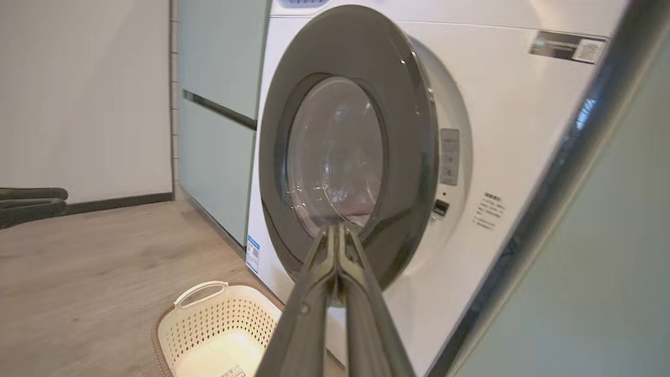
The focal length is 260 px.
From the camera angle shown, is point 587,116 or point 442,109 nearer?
point 587,116

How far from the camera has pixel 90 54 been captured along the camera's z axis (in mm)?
809

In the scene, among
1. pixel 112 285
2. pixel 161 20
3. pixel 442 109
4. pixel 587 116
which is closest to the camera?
pixel 587 116

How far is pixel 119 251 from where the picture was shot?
831 millimetres

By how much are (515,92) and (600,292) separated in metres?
0.257

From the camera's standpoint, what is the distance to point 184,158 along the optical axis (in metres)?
1.083

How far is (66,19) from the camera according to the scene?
732 mm

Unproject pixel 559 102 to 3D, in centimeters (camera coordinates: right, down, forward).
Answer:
(25.4, -10.0, 27.6)

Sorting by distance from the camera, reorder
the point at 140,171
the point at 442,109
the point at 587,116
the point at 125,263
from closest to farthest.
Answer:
the point at 587,116
the point at 442,109
the point at 125,263
the point at 140,171

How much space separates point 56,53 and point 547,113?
4.188 ft

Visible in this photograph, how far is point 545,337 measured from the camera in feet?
1.069

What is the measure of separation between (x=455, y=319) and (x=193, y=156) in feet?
3.380

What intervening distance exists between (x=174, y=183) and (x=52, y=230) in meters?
0.451

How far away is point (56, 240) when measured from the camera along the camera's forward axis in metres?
0.811

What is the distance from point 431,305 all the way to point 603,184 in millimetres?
285

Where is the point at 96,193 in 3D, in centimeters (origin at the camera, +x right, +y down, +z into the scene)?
(-95.8, 1.2, 98.4)

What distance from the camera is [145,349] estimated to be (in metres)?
0.560

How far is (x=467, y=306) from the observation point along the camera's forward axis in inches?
15.09

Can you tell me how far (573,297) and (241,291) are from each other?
616 millimetres

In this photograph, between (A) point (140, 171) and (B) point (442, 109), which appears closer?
(B) point (442, 109)

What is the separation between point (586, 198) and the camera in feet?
0.915

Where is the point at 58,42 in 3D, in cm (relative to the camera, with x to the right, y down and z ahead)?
(-87.6, -47.2, 74.1)

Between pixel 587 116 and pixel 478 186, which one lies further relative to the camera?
pixel 478 186
